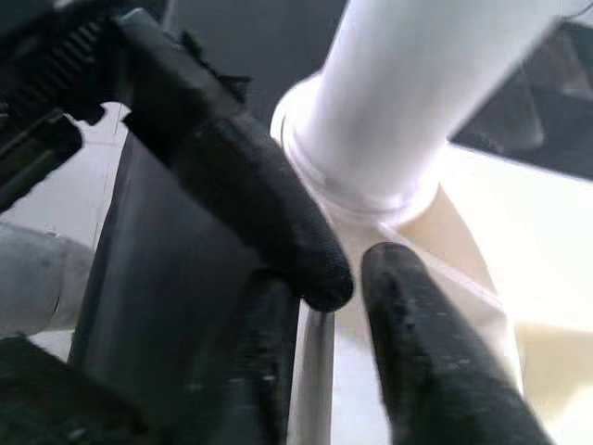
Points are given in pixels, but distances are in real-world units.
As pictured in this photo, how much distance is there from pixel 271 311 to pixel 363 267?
0.095 ft

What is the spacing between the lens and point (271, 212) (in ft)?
0.290

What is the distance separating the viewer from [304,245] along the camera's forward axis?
0.286ft

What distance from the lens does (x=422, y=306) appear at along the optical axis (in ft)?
0.217

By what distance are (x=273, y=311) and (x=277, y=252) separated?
1.7 cm

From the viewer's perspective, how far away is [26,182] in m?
0.106

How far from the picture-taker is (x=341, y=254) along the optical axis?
0.092 m

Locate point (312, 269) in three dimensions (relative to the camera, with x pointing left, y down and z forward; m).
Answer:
(-0.004, 0.012, 0.088)

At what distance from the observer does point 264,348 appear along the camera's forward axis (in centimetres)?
6.6

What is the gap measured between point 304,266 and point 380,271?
18 millimetres

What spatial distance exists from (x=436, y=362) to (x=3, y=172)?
11.3cm

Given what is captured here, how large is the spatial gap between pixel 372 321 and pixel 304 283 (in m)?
0.019

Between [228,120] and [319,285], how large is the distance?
4.9 cm

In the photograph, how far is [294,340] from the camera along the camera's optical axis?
7.8 centimetres

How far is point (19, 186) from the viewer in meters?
0.105

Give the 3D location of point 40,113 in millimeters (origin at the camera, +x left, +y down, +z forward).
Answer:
(73, -30, 106)

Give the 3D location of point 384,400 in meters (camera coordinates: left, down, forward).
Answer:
(-0.016, 0.034, 0.070)

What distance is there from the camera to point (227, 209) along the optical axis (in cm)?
9.4
